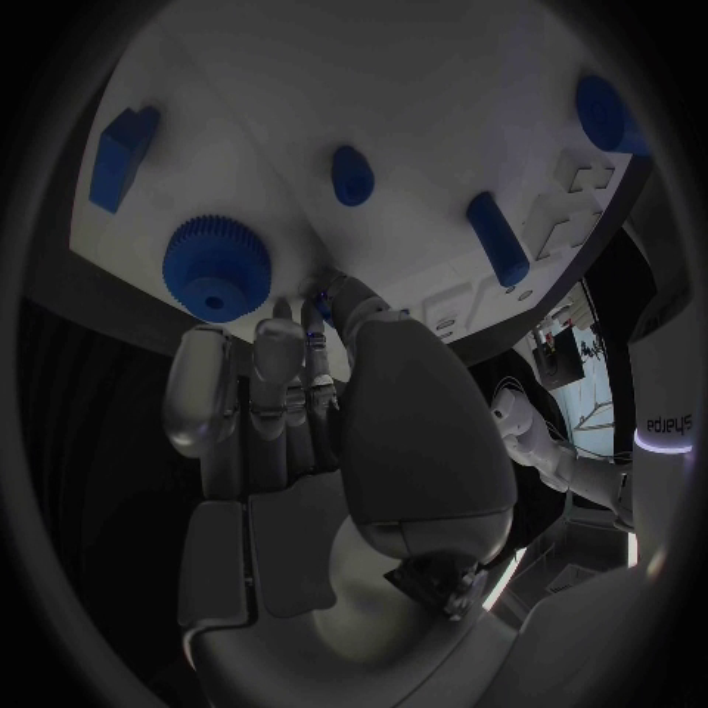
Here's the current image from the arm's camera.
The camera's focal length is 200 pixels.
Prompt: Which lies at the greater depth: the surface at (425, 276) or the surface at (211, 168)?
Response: the surface at (425, 276)

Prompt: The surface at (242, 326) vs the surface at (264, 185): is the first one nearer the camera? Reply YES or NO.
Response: NO

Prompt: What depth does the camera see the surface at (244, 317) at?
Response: 143 mm

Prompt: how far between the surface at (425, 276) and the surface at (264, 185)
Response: 131 mm

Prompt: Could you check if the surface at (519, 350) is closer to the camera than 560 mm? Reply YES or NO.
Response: NO

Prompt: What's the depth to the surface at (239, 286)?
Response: 89 mm

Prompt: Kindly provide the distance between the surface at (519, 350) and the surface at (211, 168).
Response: 1877 mm

